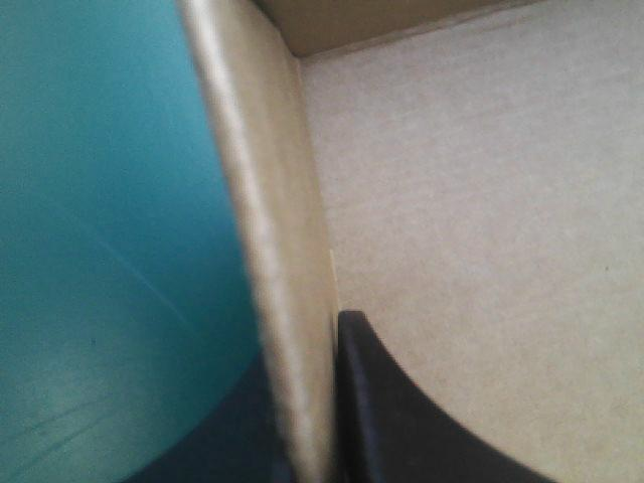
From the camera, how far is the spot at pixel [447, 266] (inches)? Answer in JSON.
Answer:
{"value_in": 5.8}
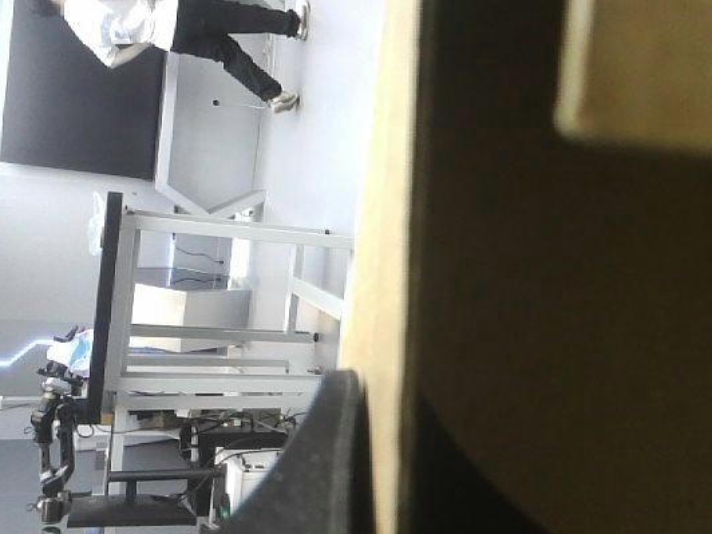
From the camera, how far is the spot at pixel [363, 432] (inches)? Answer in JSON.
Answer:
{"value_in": 3.9}
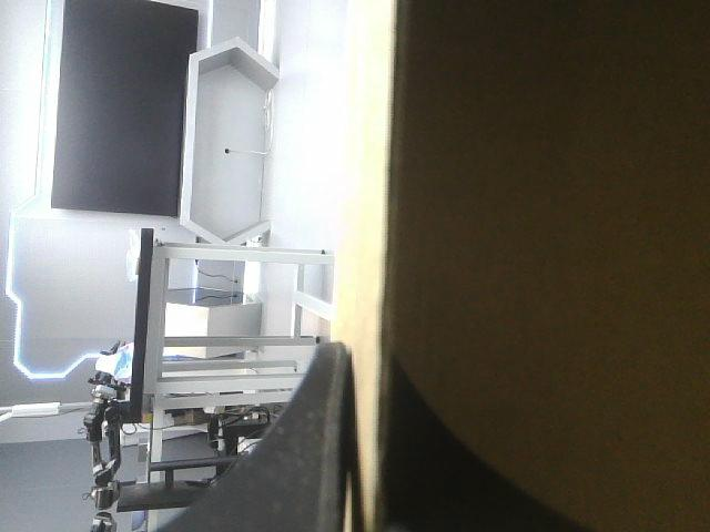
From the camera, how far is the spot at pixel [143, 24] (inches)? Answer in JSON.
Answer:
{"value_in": 131.7}
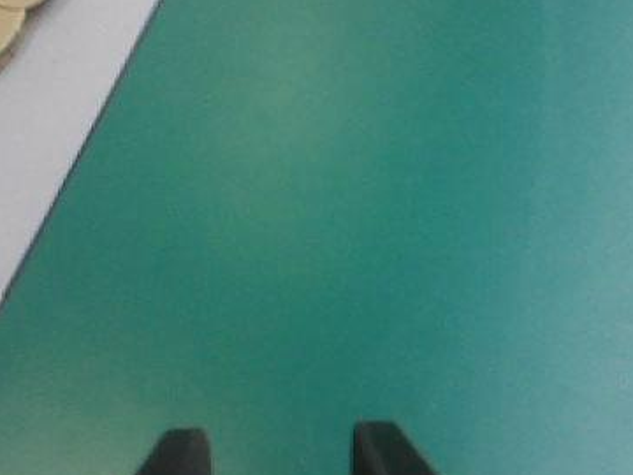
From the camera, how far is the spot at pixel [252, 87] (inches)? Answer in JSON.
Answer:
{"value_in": 14.9}
